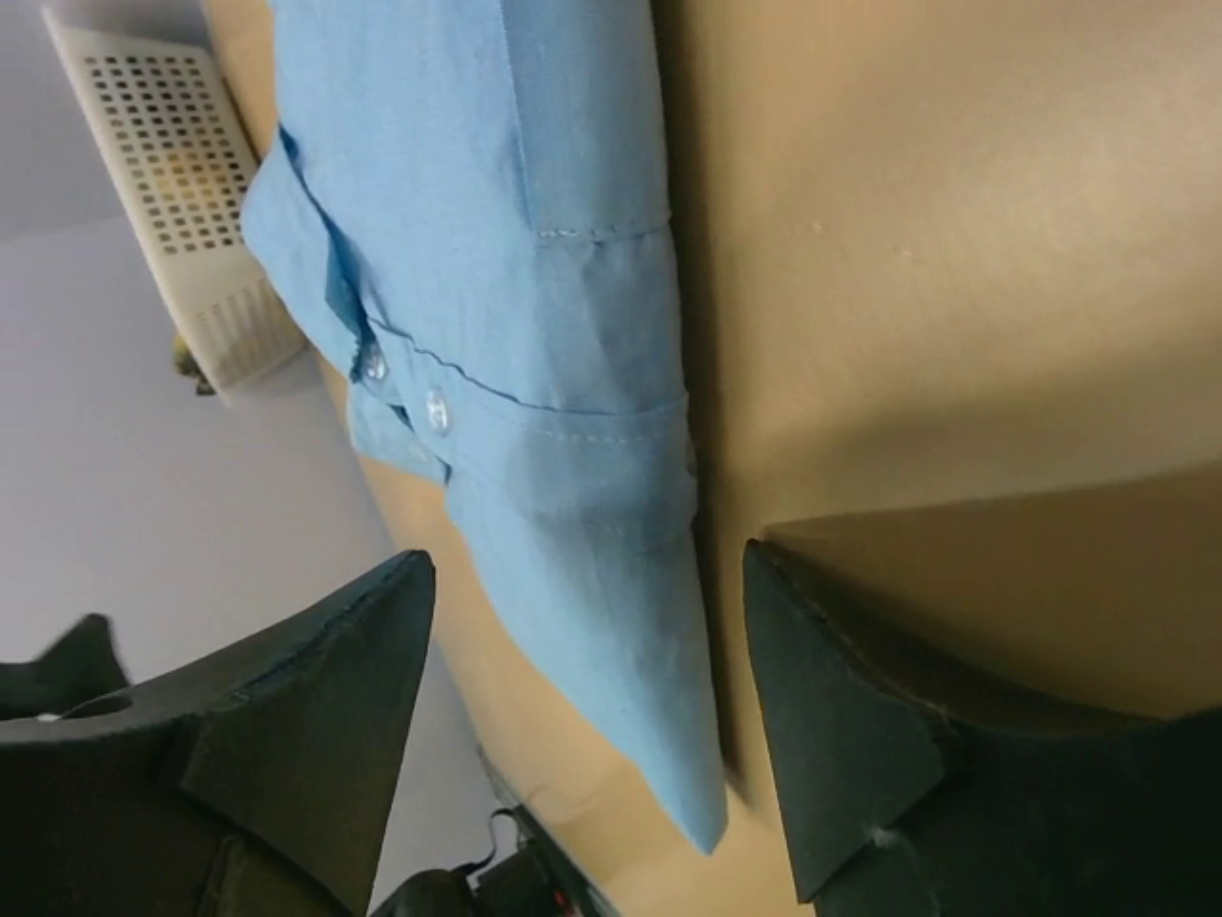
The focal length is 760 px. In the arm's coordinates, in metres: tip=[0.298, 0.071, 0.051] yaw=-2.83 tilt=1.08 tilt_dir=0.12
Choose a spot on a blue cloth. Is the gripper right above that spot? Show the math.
Blue cloth: at (455, 214)
Spot straight below the gripper: (613, 551)
Error right in the image ≈ -0.044 m
Error up in the image ≈ 0.055 m
Image right, in the arm's axes = (cos(yaw), sin(yaw)) = (cos(-2.83), sin(-2.83)) = (-0.952, -0.307)
Image up, in the arm's axes = (-sin(yaw), cos(yaw)) = (0.307, -0.952)
Move = error right × image right + error up × image up = -0.044 × (-0.952, -0.307) + 0.055 × (0.307, -0.952) = (0.059, -0.039) m
New position = tip + move = (0.298, 0.071) + (0.059, -0.039) = (0.357, 0.032) m
Length of the move = √(0.059² + (-0.039)²) = 0.071 m
Lined up (within 0.02 m)? 0.071 ≥ 0.02, so no
